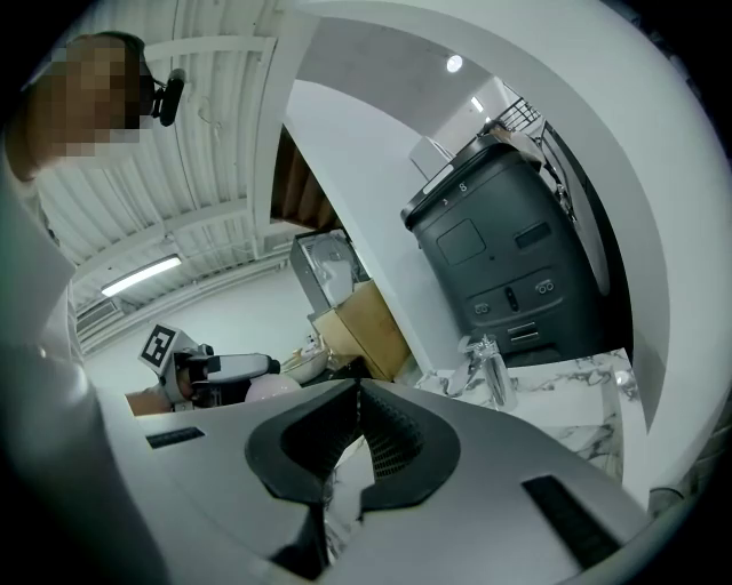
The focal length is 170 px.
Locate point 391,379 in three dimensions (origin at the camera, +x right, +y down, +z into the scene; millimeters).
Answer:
(146, 440, 813)

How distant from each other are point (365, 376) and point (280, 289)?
292.4 centimetres

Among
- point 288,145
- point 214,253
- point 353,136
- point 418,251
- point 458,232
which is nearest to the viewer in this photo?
point 458,232

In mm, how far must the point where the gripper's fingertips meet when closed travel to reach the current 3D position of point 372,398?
23

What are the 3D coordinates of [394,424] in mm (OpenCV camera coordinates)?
(15, 63, 71)

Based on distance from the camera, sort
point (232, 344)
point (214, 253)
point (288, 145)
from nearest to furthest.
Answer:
point (288, 145) → point (214, 253) → point (232, 344)

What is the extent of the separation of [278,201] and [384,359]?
7.729 ft

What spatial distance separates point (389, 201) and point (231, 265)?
3.135 m

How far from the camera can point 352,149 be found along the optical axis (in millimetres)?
1065

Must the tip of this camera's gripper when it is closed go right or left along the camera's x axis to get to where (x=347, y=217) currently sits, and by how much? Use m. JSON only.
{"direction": "left", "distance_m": 0.074}

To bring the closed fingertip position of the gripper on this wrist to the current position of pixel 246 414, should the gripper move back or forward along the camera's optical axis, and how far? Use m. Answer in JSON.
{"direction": "back", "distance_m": 0.051}

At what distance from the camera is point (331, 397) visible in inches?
3.24

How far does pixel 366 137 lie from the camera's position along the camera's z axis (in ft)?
4.097

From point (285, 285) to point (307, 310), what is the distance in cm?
66.7

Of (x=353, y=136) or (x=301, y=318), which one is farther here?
(x=301, y=318)

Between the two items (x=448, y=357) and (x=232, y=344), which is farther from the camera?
(x=232, y=344)

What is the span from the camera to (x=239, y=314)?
2.676 m

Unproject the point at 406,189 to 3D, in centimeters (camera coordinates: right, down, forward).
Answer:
(33.8, -80.2, 119.4)

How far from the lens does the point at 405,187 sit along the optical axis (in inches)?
46.88

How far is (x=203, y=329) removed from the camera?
228.5 cm

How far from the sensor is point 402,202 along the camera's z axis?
3.553 ft

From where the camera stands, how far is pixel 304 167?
1.618m

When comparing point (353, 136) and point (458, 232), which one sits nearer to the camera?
point (458, 232)

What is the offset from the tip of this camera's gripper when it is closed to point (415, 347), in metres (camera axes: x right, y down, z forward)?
(0.267, 0.218, 0.702)

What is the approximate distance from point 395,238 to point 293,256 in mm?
1364

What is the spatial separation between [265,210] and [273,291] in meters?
1.668

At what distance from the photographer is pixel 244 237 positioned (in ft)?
7.772
